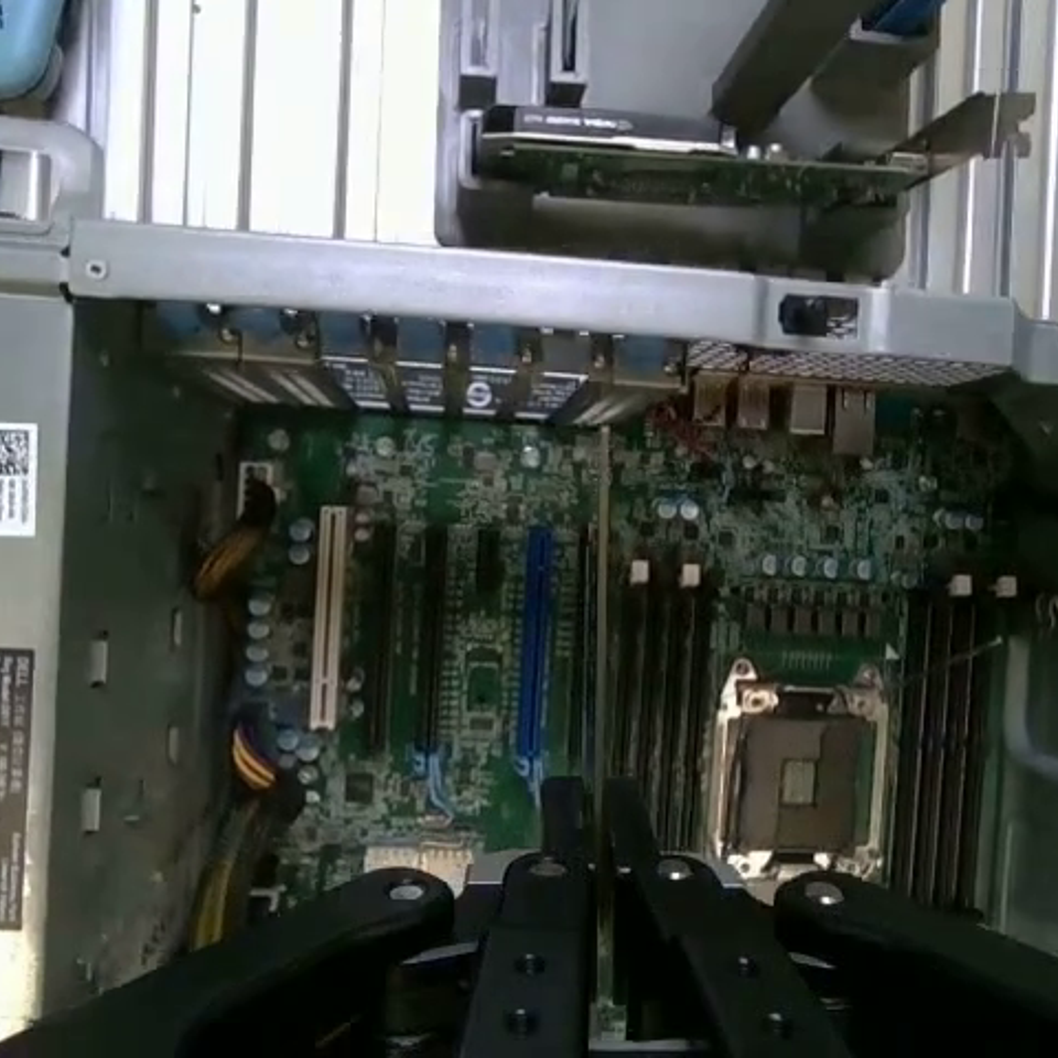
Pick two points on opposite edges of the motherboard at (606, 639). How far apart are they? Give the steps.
Actual span ≈ 27.6 cm
Edges: (241, 653), (906, 629)
Span in pixels = √((906 − 241)² + (653 − 629)²) = 665 px
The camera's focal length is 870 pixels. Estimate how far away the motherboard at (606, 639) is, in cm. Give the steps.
Distance from the camera = focal length × actual span ÷ span in pixels = 870 × 27.6 ÷ 665 = 36.1 cm
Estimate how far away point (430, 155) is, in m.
0.36
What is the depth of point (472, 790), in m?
0.35
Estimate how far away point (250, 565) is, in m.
0.34
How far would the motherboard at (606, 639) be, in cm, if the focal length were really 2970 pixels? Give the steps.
Distance from the camera = focal length × actual span ÷ span in pixels = 2970 × 27.6 ÷ 665 = 123.3 cm
